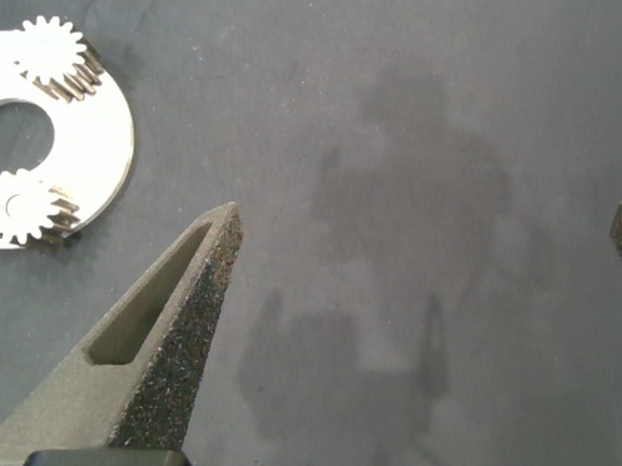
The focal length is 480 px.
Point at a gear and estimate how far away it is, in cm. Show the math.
Pixel: (60, 67)
Endpoints: (39, 86), (77, 31)
Size in pixels = sqrt((77 - 39)^2 + (86 - 31)^2) = 67 px
Actual size: about 4.0 cm
Distance from the camera = focal length * actual size / size in pixels = 480 * 4.0 / 67 = 28.7 cm
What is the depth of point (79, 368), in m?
0.075
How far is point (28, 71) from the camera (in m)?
0.284
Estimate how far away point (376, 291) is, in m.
0.319
